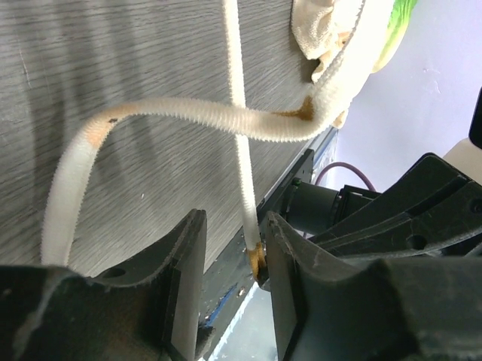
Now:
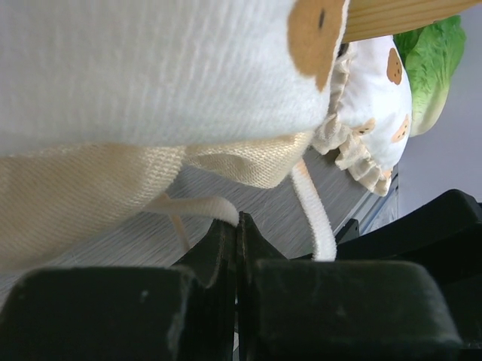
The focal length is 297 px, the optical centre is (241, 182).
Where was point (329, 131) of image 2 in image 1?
[323, 28]
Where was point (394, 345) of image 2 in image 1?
on the gripper
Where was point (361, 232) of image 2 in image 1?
[313, 165]
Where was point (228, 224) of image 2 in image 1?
on the gripper
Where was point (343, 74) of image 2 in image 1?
out of view
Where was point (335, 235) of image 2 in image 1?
[296, 161]
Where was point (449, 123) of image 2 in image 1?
[395, 67]
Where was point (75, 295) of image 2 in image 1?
on the gripper
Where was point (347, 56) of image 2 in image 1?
out of view
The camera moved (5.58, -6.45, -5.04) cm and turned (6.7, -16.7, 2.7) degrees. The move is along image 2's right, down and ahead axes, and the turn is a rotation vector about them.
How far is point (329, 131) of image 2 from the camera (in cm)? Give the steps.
Match in image 1: (323, 28)
Lens distortion: small
Without the rotation = (323, 28) rotated by (-6.7, 16.7, -2.7) degrees = (412, 48)
Disparity in x = 412 - 329 = 83 px
Pixels from centre = 412 - 241 = 171 px
Depth = (focal length * move right - pixels from centre * move ahead) / disparity = (297 * 5.58 - 171 * (-5.04)) / 83 = (1657.26 - (-861.84)) / 83 = 2519.1 / 83 = 30.4 cm
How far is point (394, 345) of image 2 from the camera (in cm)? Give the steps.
Match in image 1: it moves with the camera, so can't triangulate
Depth ~ 2.9 cm
